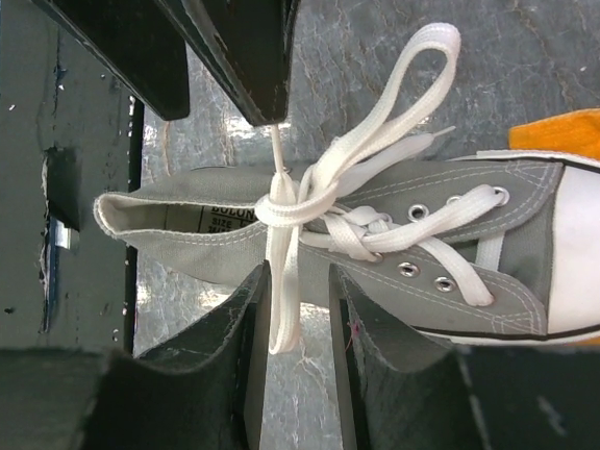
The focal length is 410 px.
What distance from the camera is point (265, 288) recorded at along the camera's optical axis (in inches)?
4.95

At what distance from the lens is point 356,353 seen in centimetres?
8.1

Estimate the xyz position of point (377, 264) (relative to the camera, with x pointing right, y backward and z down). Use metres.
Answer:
(0.034, -0.175, 0.017)

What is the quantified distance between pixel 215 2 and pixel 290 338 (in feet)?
0.398

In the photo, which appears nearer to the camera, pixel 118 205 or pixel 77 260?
pixel 118 205

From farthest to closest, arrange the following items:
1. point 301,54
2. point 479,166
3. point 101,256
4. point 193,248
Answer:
point 101,256, point 301,54, point 193,248, point 479,166

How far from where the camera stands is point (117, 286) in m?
0.271

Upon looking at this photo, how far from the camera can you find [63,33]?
0.283 metres

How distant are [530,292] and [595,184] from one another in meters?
0.050

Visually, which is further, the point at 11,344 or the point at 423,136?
the point at 11,344

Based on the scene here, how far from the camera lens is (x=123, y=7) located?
0.128 m

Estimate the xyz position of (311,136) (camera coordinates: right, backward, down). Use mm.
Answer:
(7, -235, -51)

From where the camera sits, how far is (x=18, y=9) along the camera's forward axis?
0.294m

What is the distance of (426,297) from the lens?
17.8cm

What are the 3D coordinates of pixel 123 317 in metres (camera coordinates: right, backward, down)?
(-0.116, -0.270, 0.061)

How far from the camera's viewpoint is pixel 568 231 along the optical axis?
158 mm

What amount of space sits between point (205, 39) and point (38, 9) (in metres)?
0.275

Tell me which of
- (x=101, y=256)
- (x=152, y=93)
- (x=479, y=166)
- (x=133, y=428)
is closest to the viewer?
(x=133, y=428)

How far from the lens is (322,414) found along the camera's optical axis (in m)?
0.231

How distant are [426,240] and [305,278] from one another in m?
0.058

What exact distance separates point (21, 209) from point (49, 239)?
0.108ft

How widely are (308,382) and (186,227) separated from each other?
0.113 metres

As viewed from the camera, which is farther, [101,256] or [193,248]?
[101,256]
